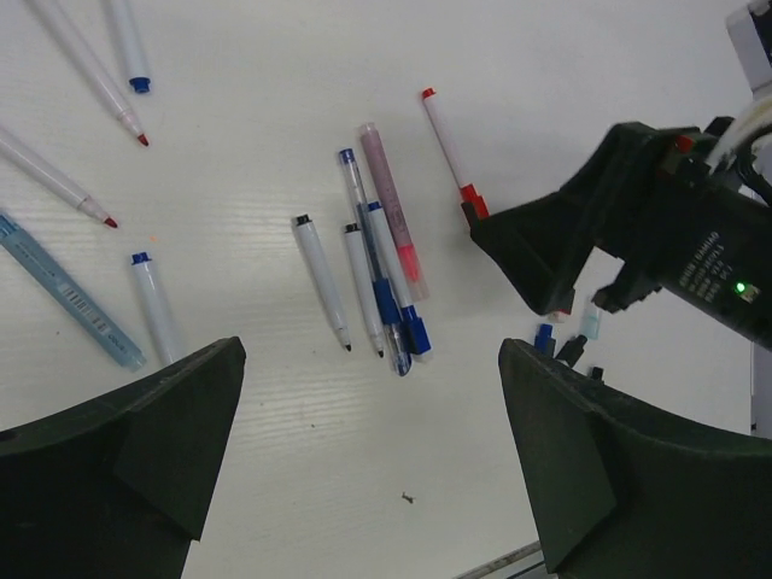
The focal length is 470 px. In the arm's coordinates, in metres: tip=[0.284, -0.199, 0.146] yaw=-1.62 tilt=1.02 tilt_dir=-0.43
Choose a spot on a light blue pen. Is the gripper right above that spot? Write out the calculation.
Light blue pen: at (19, 244)
Going straight down, the gripper lands at: (254, 331)
Error right in the image ≈ -0.106 m
Error up in the image ≈ 0.042 m
Image right, in the arm's axes = (cos(yaw), sin(yaw)) = (cos(-1.62), sin(-1.62)) = (-0.049, -0.999)
Image up, in the arm's axes = (-sin(yaw), cos(yaw)) = (0.999, -0.049)
Move = error right * image right + error up * image up = -0.106 * (-0.049, -0.999) + 0.042 * (0.999, -0.049) = (0.047, 0.104) m
Target = tip + move = (0.284, -0.199) + (0.047, 0.104) = (0.331, -0.095) m
Length of the move = sqrt(0.047^2 + 0.104^2) = 0.114 m
Lined up (within 0.02 m)? 0.114 >= 0.02, so no
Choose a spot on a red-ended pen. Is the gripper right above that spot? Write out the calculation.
Red-ended pen: at (465, 183)
Going straight down, the gripper lands at: (254, 331)
Error right in the image ≈ 0.148 m
Error up in the image ≈ 0.100 m
Image right, in the arm's axes = (cos(yaw), sin(yaw)) = (cos(-1.62), sin(-1.62)) = (-0.049, -0.999)
Image up, in the arm's axes = (-sin(yaw), cos(yaw)) = (0.999, -0.049)
Move = error right * image right + error up * image up = 0.148 * (-0.049, -0.999) + 0.100 * (0.999, -0.049) = (0.093, -0.153) m
Target = tip + move = (0.284, -0.199) + (0.093, -0.153) = (0.377, -0.352) m
Length of the move = sqrt(0.093^2 + (-0.153)^2) = 0.179 m
Lined up (within 0.02 m)? 0.179 >= 0.02, so no
